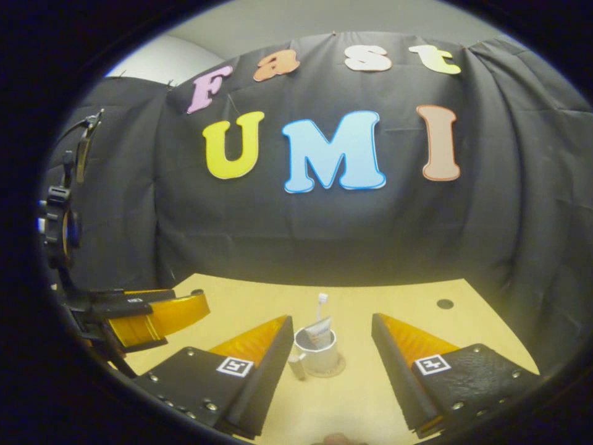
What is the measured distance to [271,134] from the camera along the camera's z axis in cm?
72.8

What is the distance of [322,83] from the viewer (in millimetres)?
623

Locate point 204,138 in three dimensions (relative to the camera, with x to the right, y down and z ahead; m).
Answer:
(-0.472, -0.460, 0.823)

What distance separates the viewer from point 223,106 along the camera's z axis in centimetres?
77.2

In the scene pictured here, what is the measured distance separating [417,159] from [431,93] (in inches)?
14.19

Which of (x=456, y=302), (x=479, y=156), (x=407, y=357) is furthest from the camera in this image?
(x=479, y=156)

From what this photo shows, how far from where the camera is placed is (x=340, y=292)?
0.618 metres

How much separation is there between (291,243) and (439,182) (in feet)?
1.996

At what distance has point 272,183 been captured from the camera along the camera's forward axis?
759mm

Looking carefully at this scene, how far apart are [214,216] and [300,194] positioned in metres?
0.427

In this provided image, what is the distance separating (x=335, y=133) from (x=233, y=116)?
1.626ft

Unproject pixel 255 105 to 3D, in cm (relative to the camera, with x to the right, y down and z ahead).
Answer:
(-21.1, -57.5, 72.7)

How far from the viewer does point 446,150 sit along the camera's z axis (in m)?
0.509

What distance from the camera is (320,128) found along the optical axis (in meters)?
0.661

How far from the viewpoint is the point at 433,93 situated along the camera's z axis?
47.5 cm

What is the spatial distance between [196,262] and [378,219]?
3.019 ft

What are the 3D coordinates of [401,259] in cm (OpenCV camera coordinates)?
(37.9, 15.4, 64.2)

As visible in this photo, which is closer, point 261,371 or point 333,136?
point 261,371

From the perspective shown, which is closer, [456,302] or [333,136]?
[456,302]

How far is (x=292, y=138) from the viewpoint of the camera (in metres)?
0.702

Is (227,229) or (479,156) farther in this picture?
(227,229)

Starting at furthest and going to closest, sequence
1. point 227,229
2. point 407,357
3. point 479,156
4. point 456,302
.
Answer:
1. point 227,229
2. point 479,156
3. point 456,302
4. point 407,357

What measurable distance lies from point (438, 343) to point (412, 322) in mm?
445
